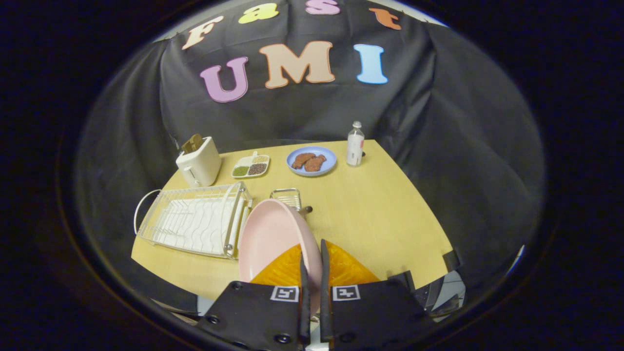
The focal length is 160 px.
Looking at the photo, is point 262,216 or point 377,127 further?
point 377,127

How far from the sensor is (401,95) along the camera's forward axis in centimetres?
63.0

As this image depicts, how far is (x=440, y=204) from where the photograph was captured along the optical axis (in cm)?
69.6

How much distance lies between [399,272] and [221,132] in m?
1.11

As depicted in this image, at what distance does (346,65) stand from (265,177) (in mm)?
725

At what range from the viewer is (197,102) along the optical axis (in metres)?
0.63

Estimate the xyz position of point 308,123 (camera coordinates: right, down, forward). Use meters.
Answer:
(-0.034, -0.364, 0.811)

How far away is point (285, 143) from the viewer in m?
0.91

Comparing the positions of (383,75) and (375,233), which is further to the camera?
(383,75)

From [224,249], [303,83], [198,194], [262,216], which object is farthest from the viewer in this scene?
[303,83]

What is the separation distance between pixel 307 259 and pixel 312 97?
0.82m

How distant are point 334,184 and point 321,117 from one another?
0.47 metres

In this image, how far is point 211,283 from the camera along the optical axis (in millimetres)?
269

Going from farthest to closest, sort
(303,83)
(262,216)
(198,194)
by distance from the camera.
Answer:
1. (303,83)
2. (198,194)
3. (262,216)

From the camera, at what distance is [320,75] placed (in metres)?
0.62

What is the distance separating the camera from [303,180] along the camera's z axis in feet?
1.85

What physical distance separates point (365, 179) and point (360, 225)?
0.21 meters

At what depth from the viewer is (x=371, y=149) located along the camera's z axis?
696 millimetres

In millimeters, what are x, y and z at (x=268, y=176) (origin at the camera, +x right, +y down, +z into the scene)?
(-180, -22, 597)

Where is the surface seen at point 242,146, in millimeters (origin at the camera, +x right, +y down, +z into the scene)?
(-459, -251, 911)

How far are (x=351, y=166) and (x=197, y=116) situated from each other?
0.94 meters

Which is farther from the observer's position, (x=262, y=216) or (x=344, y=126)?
(x=344, y=126)

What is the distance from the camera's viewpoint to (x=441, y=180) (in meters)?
0.68
